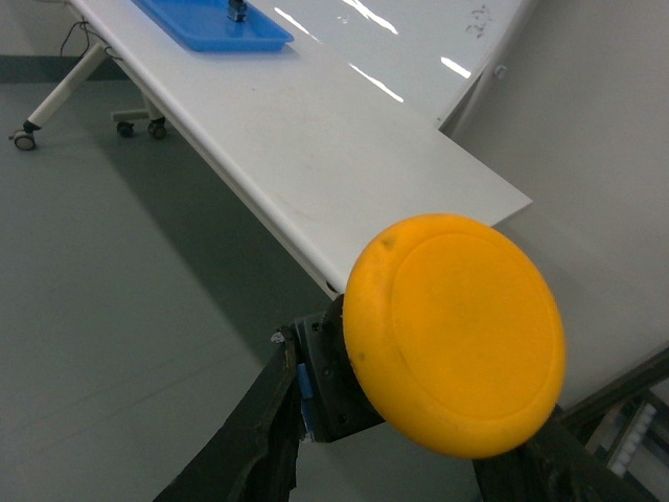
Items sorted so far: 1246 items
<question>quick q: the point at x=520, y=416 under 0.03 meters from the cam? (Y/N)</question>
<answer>N</answer>
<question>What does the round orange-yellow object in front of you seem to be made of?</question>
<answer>Plastic, by the look of it</answer>
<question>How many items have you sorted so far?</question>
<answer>I have sorted 1246 items so far.</answer>
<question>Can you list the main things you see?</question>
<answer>A round orange-yellow object, black gripper, white table, blue tray, caster wheels, grey floor</answer>
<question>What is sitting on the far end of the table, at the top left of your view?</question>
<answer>A shallow blue tray</answer>
